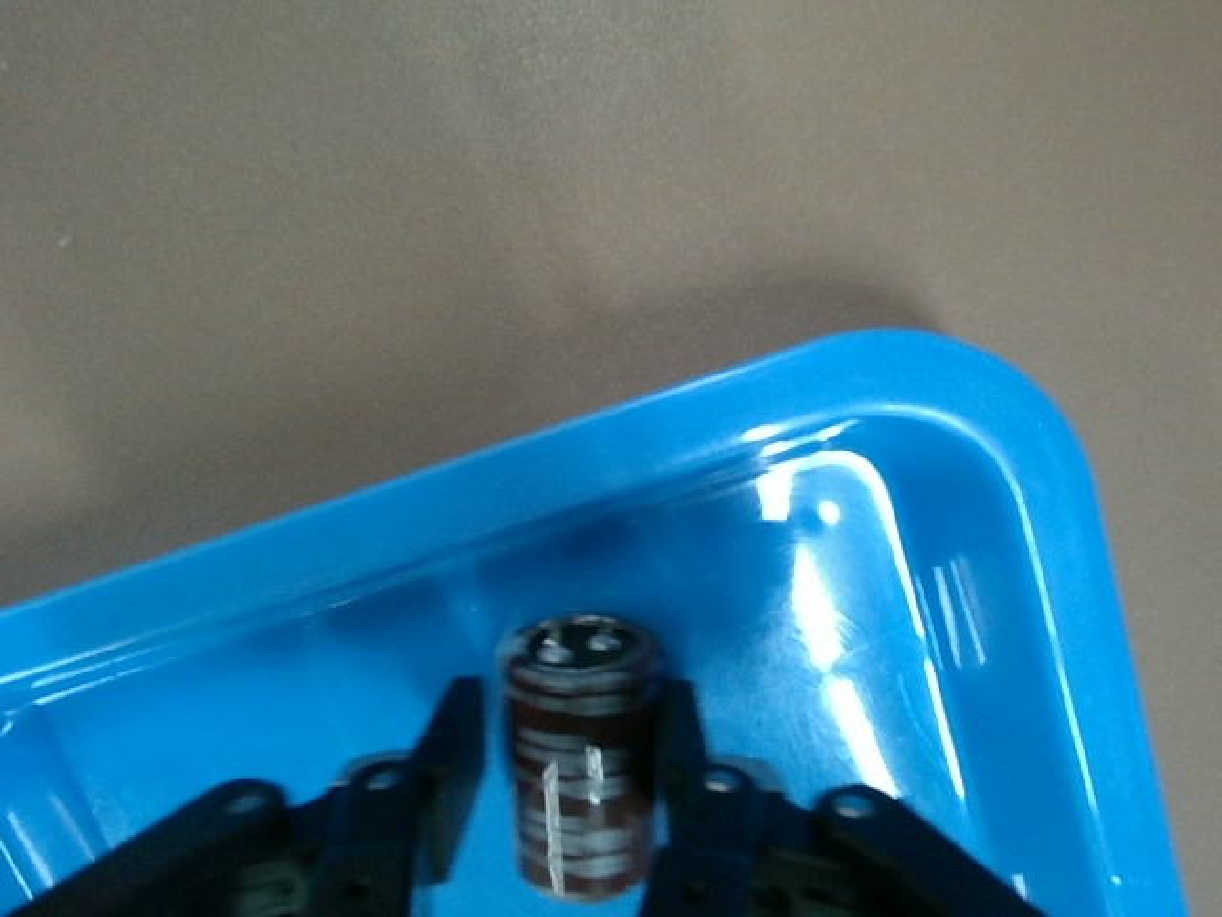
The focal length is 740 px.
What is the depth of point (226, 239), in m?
0.143
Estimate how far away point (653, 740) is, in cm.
14.1
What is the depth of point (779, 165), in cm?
13.8
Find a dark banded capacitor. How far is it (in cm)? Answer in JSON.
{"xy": [579, 765], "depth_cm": 13.5}
